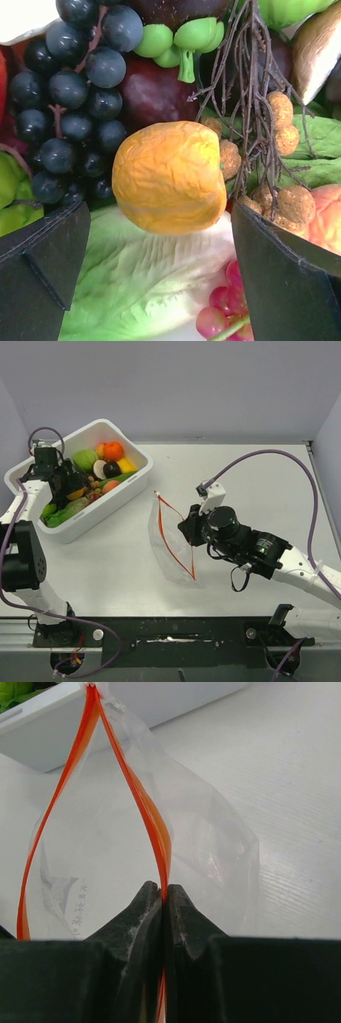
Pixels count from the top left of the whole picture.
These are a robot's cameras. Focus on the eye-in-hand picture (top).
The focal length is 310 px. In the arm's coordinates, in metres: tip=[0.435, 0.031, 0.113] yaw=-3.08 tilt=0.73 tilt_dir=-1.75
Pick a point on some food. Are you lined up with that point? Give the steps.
Food: at (169, 174)
Where the gripper would land if lowered straight down: (159, 208)
Error right in the image ≈ 0.003 m
Error up in the image ≈ 0.018 m
Image right, in the arm's axes = (cos(yaw), sin(yaw)) = (cos(-3.08), sin(-3.08)) = (-0.998, -0.062)
Image up, in the arm's axes = (-sin(yaw), cos(yaw)) = (0.062, -0.998)
Move = error right × image right + error up × image up = 0.003 × (-0.998, -0.062) + 0.018 × (0.062, -0.998) = (-0.002, -0.018) m
Target = tip + move = (0.435, 0.031) + (-0.002, -0.018) = (0.433, 0.013) m
Length of the move = √((-0.002)² + (-0.018)²) = 0.018 m
Lined up (within 0.02 m)? 0.018 < 0.02, so yes
